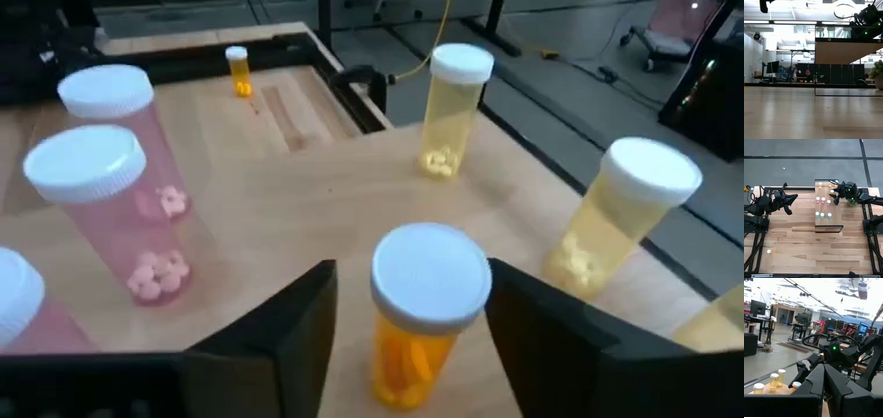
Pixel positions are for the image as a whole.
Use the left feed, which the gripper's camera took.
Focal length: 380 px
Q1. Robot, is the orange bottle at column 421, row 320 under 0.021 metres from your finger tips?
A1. no

